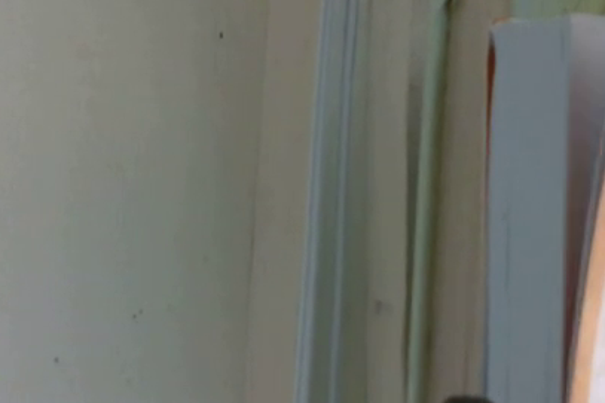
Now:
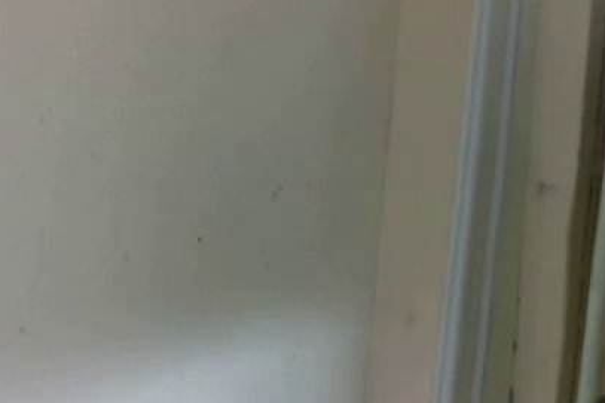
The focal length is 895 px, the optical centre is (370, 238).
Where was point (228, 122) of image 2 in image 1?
[92, 254]
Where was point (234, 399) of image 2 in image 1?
out of view
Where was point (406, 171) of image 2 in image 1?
[267, 294]
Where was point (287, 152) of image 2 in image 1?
[151, 279]
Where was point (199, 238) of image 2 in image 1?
[63, 358]
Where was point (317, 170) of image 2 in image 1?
[181, 295]
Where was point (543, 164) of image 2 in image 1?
[379, 285]
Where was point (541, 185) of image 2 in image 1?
[379, 303]
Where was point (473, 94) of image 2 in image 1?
[313, 226]
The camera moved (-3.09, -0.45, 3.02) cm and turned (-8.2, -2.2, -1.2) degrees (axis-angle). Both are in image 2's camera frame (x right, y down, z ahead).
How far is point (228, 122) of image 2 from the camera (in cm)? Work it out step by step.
In image 1: (92, 254)
Lens distortion: small
Corrected for the turn = (92, 254) rotated by (8.2, 2.2, 1.2) degrees = (128, 120)
Shift in x = 128 - 228 = -100 px
Pixels from centre = 128 - 370 = -242 px
Depth = (focal length · move right - pixels from centre · move ahead) / shift = (895 · (-3.09) - (-242) · 3.02) / (-100) = (-2765.55 - (-730.84)) / (-100) = -2034.71 / (-100) = 20.3 cm
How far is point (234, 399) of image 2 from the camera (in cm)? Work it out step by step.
In image 1: out of view, so can't triangulate
Depth by eye ≈ 22.3 cm
